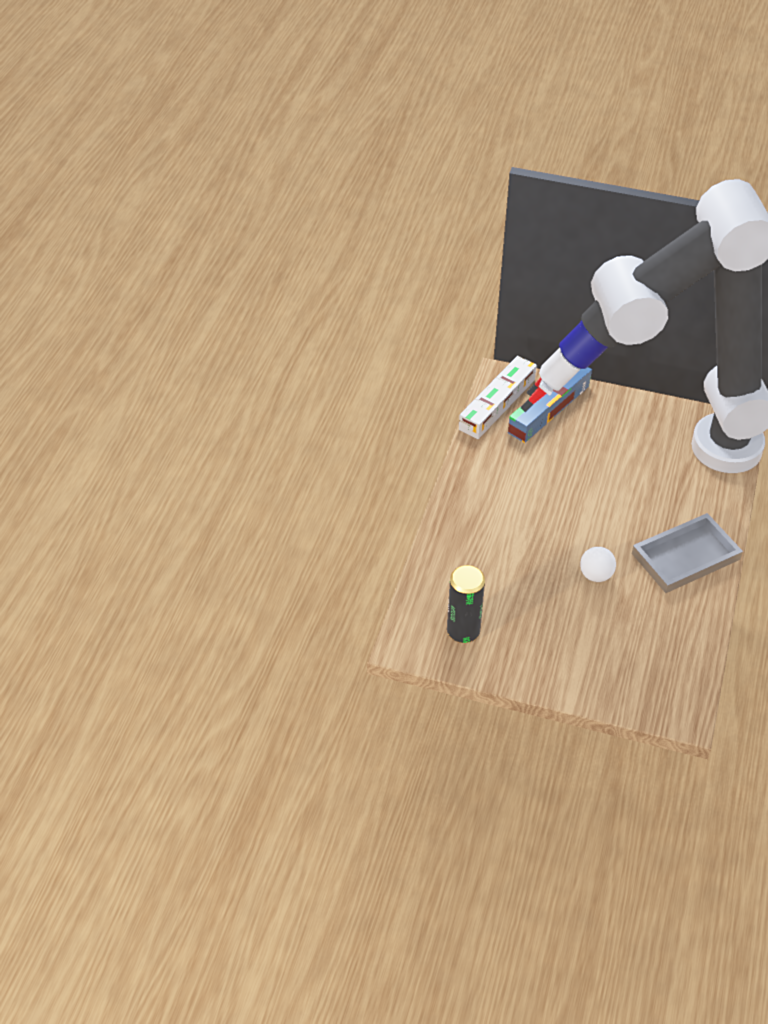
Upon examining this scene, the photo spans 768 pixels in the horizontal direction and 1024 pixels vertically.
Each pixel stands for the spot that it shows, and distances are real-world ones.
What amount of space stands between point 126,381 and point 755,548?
1.684 metres

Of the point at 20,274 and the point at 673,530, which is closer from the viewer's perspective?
the point at 673,530

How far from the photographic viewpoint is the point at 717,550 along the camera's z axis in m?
2.334

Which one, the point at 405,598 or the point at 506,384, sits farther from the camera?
the point at 506,384

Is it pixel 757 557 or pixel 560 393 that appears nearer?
pixel 560 393

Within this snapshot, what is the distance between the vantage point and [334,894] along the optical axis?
9.192ft

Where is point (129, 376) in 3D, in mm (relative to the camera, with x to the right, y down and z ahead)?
(-683, -363, 3794)

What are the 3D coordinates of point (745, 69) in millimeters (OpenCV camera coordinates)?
(1234, -1511, 4829)

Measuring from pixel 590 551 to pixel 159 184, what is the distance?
2575 millimetres

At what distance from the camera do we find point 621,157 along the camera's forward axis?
448.1 cm

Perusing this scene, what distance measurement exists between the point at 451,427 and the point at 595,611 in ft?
4.853

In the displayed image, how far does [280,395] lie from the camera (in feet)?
12.298

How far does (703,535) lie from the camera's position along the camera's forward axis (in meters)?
2.355

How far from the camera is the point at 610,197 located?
2.508 metres

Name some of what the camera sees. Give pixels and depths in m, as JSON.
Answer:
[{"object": "ball", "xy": [598, 564], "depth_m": 2.251}, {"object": "tray", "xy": [686, 552], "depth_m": 2.330}]

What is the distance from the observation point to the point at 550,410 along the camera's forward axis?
251.3 centimetres

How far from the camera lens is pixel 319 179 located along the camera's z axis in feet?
14.411

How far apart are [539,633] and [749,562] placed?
4.317 ft
